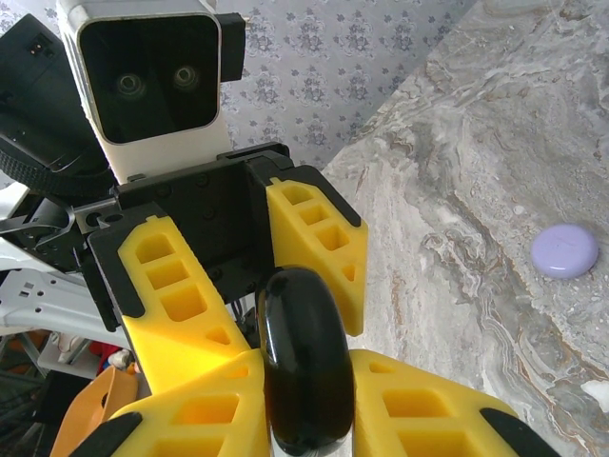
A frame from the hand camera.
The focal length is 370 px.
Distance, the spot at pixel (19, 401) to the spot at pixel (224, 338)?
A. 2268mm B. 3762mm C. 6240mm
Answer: B.
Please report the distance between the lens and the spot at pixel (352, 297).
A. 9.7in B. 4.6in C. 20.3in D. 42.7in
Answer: B.
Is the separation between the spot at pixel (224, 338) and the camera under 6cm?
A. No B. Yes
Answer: A.
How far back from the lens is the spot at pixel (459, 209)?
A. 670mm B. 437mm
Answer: B.
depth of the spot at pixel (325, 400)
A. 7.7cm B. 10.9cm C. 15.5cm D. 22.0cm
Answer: A.
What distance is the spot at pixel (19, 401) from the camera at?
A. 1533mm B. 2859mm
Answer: B.
